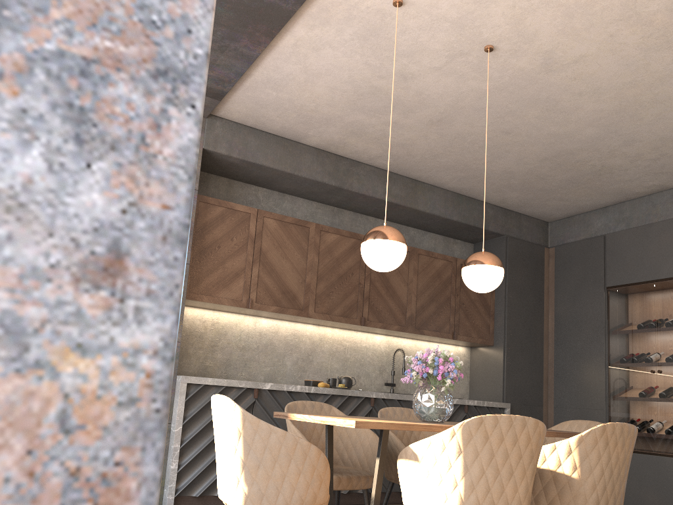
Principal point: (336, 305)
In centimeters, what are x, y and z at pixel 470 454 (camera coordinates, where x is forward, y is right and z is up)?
(212, 49, -54)

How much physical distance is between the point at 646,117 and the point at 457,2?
1949 mm

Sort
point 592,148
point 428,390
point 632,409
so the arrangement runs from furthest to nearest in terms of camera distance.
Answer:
point 632,409 > point 592,148 > point 428,390

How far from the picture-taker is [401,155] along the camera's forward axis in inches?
205

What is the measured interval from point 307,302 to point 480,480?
10.3 feet

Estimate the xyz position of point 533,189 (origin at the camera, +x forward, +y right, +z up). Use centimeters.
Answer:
(575, 195, 116)

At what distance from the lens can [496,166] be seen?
208 inches

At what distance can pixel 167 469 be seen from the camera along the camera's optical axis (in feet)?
13.7

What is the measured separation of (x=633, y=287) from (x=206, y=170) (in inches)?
166

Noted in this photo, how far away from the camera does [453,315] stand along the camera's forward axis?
235 inches

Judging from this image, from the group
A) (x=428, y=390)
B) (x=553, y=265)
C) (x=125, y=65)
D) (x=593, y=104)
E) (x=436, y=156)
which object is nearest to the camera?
(x=125, y=65)

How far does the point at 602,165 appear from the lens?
5.12 meters

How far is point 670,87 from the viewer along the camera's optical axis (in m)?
3.87

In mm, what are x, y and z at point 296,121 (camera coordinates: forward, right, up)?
(4708, -323, 1490)

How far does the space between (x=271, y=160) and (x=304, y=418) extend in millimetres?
2873

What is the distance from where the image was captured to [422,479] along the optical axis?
2.24m

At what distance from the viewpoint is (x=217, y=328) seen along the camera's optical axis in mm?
5016

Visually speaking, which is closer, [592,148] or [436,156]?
[592,148]

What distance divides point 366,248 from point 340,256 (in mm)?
2427

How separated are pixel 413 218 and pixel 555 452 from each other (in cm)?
383

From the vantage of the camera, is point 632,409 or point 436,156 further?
point 632,409

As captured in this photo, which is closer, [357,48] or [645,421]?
[357,48]

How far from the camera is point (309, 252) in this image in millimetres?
5168
